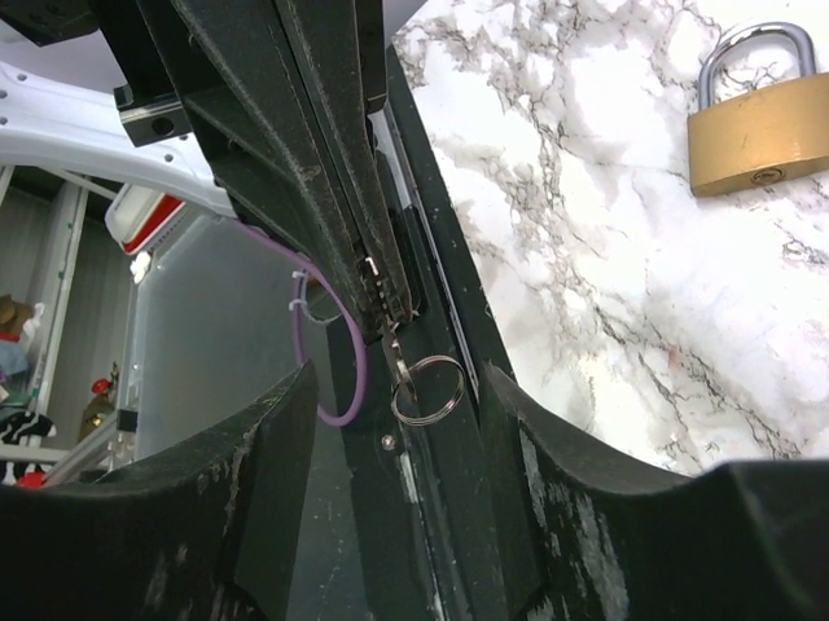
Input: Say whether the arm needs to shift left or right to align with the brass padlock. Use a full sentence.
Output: To line up with the brass padlock, the gripper must shift right.
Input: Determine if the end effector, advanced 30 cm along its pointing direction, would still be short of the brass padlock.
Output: No.
